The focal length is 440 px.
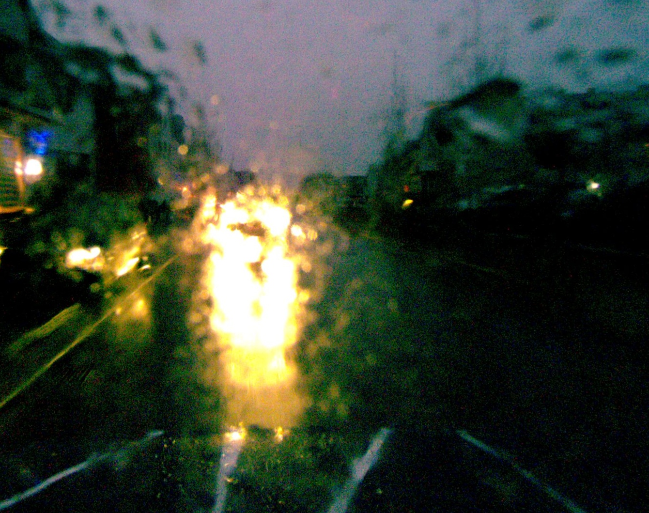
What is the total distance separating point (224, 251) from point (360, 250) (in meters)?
4.42

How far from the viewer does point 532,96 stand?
56.1 meters

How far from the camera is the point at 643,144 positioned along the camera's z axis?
28851 mm

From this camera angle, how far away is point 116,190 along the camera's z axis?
72.1 feet

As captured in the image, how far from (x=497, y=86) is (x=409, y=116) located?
641 centimetres

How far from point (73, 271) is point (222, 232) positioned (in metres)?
9.16

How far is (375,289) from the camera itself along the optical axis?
26.5 feet

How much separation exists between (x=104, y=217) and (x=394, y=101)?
13.6 meters

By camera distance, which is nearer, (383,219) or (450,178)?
(383,219)

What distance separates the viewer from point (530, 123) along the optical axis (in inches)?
1766

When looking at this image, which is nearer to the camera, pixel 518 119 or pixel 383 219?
pixel 383 219

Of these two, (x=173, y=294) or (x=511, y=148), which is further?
(x=511, y=148)

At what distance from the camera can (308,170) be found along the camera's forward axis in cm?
4237

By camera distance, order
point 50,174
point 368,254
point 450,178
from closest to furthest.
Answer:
1. point 368,254
2. point 50,174
3. point 450,178

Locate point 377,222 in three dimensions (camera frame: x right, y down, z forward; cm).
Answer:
(184, -135, 1753)

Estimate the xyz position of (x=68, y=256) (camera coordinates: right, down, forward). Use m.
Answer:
(-3.65, 0.03, 5.72)

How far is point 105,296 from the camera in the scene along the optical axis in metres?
6.48

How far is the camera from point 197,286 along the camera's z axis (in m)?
8.61

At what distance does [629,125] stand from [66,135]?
30.0 meters

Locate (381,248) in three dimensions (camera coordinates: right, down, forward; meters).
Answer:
(1.53, -0.29, 13.76)

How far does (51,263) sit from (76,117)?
1221cm

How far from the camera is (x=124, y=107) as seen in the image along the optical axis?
21266 millimetres

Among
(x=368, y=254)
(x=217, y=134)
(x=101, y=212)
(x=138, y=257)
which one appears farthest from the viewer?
(x=217, y=134)
